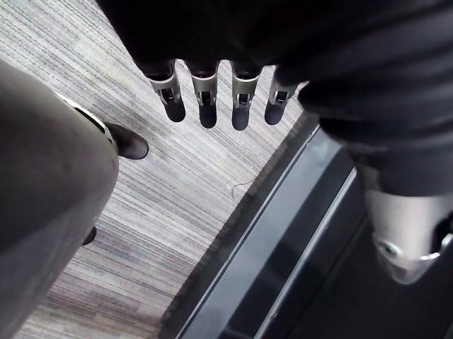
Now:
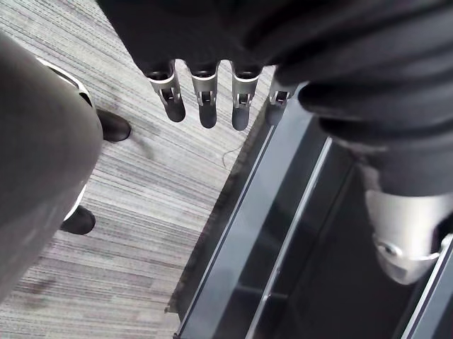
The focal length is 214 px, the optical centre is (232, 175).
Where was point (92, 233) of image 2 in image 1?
[90, 245]
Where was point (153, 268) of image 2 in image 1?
[143, 291]
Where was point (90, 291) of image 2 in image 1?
[75, 305]
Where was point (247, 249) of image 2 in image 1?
[242, 290]
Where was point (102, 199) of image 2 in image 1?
[108, 213]
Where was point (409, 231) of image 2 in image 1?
on the gripper
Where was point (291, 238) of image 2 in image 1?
[290, 285]
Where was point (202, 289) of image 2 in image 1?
[189, 326]
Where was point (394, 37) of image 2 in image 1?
on the gripper
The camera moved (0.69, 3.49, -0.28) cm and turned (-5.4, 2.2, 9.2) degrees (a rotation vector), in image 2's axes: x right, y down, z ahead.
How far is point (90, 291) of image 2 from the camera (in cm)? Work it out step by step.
In image 1: (75, 305)
Lens distortion: small
With the camera's turn undone = (75, 305) rotated by (5.4, -2.2, -9.2) degrees = (92, 305)
Disparity in y = 305 − 291 = 14 px
Pixels from centre = 305 − 175 = 130 px
Depth = (focal length × move down − pixels from centre × move ahead) ÷ disparity = (214 × 3.49 − 130 × (-0.28)) ÷ 14 = (746.86 − (-36.4)) ÷ 14 = 783.26 ÷ 14 = 55.9 cm
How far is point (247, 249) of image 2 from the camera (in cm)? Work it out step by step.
In image 1: (242, 290)
Lens distortion: small
With the camera's turn undone = (242, 290) rotated by (5.4, -2.2, -9.2) degrees = (249, 263)
Disparity in y = 263 − 249 = 14 px
Pixels from centre = 263 − 175 = 88 px
Depth = (focal length × move down − pixels from centre × move ahead) ÷ disparity = (214 × 3.49 − 88 × (-0.28)) ÷ 14 = (746.86 − (-24.64)) ÷ 14 = 771.5 ÷ 14 = 55.1 cm
